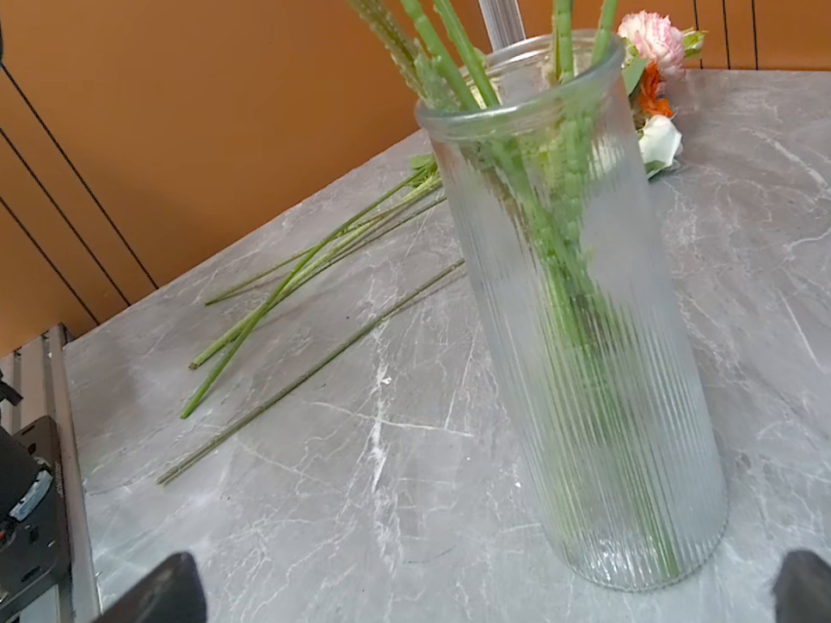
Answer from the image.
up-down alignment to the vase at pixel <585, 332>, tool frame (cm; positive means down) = 2.2
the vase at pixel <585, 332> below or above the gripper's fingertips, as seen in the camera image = above
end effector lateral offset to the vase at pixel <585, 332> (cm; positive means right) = 3.4
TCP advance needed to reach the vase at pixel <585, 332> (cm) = 9.8
